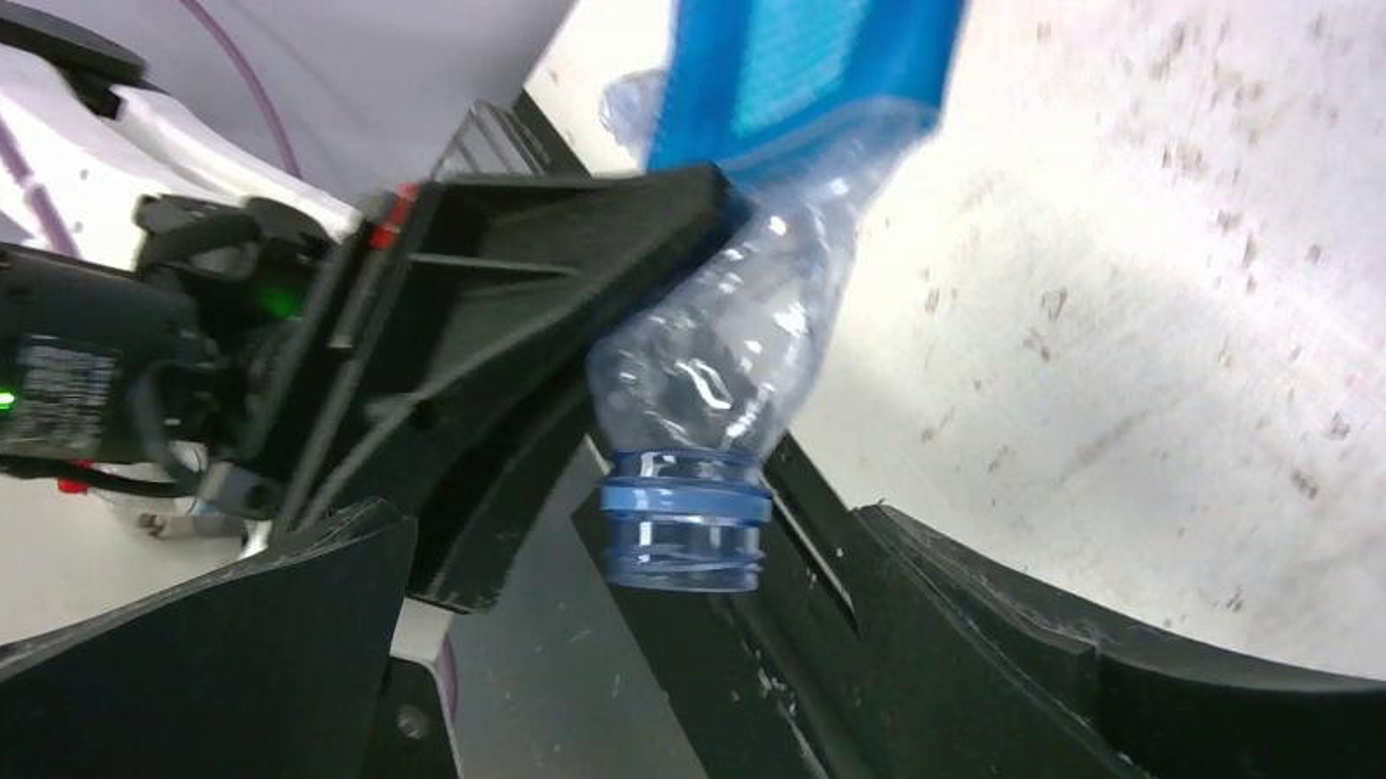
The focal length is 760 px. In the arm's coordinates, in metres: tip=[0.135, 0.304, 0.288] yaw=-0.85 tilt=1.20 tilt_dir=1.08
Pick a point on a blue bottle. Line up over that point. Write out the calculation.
Blue bottle: pixel (796, 91)
Going straight down, the gripper lands at: (1028, 543)
Error right in the picture ≈ 0.036 m, after correcting for the viewing angle (in raw pixels, the point is left of the landing spot)
Error up in the picture ≈ 0.082 m
Picture right, in the arm's axes = (cos(yaw), sin(yaw)) = (cos(-0.85), sin(-0.85)) = (0.660, -0.751)
Picture up, in the arm's axes = (-sin(yaw), cos(yaw)) = (0.751, 0.660)
Move = error right × picture right + error up × picture up = 0.036 × (0.660, -0.751) + 0.082 × (0.751, 0.660) = (0.085, 0.027) m
New position = tip + move = (0.135, 0.304) + (0.085, 0.027) = (0.220, 0.331) m
Distance to move = √(0.085² + 0.027²) = 0.089 m
Lined up before the move (within 0.02 m)? 0.089 ≥ 0.02, so no
